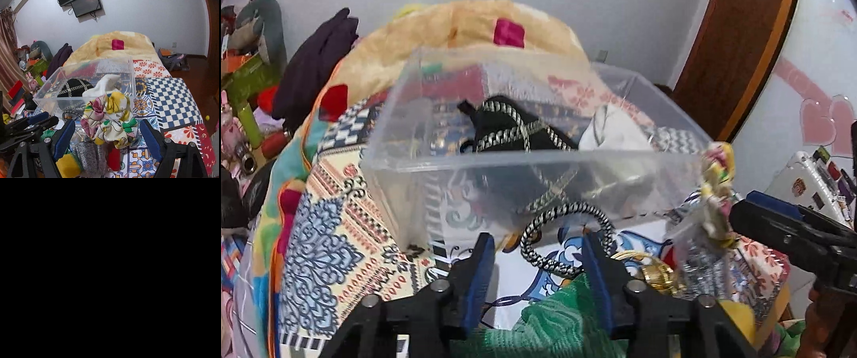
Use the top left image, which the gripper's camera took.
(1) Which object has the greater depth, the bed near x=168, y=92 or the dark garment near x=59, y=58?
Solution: The dark garment
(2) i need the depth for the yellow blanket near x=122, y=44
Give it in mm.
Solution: 615 millimetres
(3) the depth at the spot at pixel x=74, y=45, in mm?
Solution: 1439 millimetres
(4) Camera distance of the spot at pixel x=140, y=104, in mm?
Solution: 218 millimetres
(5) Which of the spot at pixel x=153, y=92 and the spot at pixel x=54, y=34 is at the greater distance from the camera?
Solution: The spot at pixel x=54, y=34
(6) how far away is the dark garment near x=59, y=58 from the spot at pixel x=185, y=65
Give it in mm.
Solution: 1543 millimetres
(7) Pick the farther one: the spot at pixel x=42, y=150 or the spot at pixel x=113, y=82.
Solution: The spot at pixel x=113, y=82
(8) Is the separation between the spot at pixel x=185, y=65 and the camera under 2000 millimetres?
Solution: Yes
